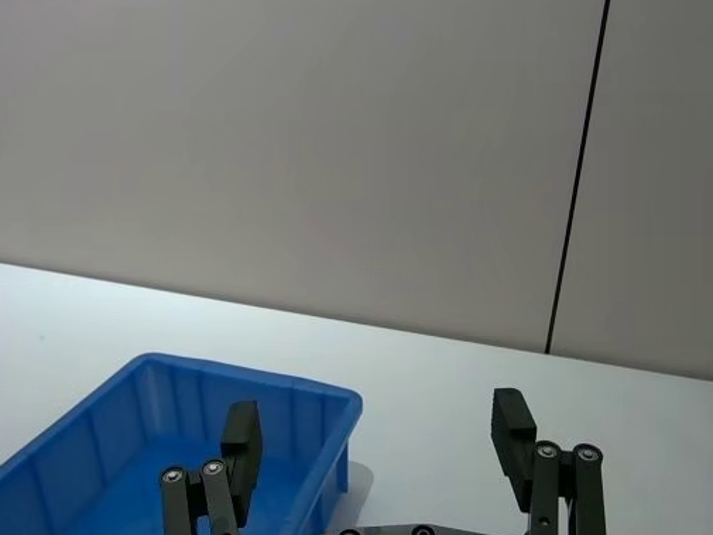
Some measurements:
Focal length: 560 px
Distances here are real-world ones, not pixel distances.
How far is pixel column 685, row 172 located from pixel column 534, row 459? 16.5 inches.
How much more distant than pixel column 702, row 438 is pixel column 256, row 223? 6.6 inches.
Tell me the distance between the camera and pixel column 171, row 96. 23.1 inches.
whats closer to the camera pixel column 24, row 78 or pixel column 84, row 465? Pixel column 84, row 465.
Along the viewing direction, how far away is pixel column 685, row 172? 18.3 inches.
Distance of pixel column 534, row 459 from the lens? 5.7 inches.
